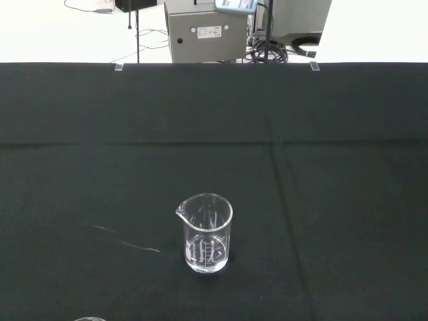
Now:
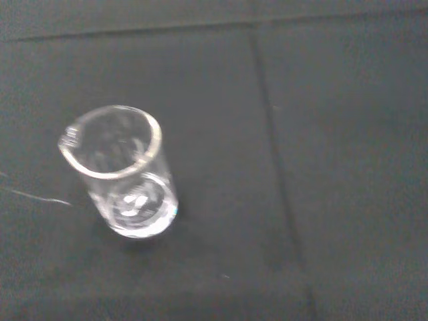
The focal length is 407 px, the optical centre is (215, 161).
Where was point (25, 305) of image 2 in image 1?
[140, 309]
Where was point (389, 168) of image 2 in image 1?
[358, 239]
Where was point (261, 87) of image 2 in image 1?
[276, 185]
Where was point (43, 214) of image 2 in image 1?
[144, 256]
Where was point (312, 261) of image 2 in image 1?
[313, 291]
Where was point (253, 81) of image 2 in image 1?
[271, 180]
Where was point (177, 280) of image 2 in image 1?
[232, 298]
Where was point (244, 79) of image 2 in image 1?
[265, 178]
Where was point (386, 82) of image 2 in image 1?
[356, 186]
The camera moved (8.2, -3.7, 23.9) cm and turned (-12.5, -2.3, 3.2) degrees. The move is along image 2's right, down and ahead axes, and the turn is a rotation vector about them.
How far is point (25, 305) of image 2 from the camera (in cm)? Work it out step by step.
Match in image 1: (140, 309)
Lens distortion: small
Corrected for the turn = (140, 309) rotated by (12.5, 2.3, -3.2) degrees = (166, 217)
Parallax in x = 166 − 25 = 141 px
Pixels from centre = 166 − 215 = -49 px
Depth = (focal length × move right − pixels from centre × move ahead) / parallax = (407 × 8.2 − (-49) × 23.9) / 141 = (3337.4 − (-1171.1)) / 141 = 4508.5 / 141 = 32.0 cm
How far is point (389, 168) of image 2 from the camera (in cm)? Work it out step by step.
Match in image 1: (358, 239)
Lens distortion: small
Corrected for the turn = (358, 239) rotated by (12.5, 2.3, -3.2) degrees = (376, 141)
Parallax in y = 141 − 168 = -27 px
Pixels from centre = 141 − 161 = -20 px
Depth = (focal length × move down − pixels from centre × move ahead) / parallax = (407 × (-3.7) − (-20) × 23.9) / (-27) = (-1505.9 − (-478)) / (-27) = -1027.9 / (-27) = 38.1 cm
